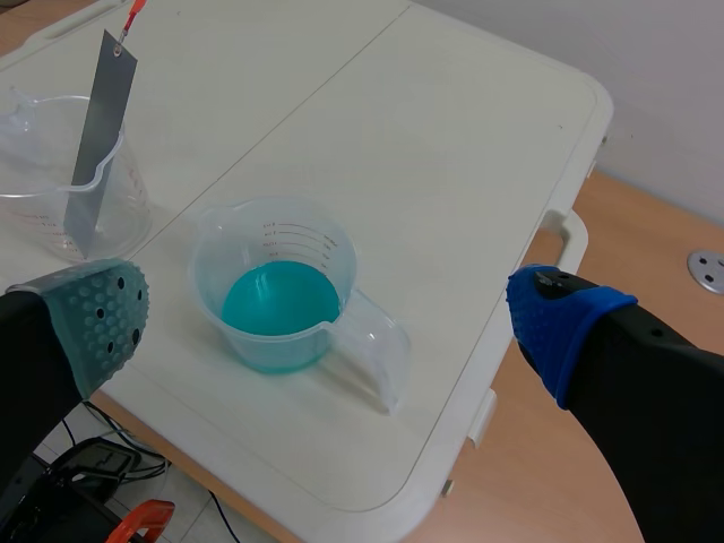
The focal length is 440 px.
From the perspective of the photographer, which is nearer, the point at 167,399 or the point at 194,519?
the point at 167,399

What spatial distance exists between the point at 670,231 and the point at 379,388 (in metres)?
0.60

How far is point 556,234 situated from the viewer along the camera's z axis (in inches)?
17.04

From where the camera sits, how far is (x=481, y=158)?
1.456 feet

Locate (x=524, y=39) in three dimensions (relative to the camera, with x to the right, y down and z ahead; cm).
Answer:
(22.9, -33.8, 64.4)

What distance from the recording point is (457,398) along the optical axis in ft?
1.04

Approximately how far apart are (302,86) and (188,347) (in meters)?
0.30

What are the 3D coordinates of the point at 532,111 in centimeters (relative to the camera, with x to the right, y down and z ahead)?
(18.2, -17.5, 48.9)

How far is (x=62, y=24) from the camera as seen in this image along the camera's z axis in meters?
0.47

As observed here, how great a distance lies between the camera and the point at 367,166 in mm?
420

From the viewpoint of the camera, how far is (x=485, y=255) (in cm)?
38.6

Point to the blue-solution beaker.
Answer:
[277, 289]

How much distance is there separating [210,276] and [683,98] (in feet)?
2.11

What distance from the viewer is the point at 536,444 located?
472 millimetres

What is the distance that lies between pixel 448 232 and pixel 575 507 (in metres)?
0.31

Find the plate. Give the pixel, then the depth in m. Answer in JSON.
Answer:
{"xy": [100, 126], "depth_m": 0.286}

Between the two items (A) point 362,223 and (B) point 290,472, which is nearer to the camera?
(B) point 290,472

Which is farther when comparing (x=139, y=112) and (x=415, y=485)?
(x=139, y=112)

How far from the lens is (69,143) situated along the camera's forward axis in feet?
1.10
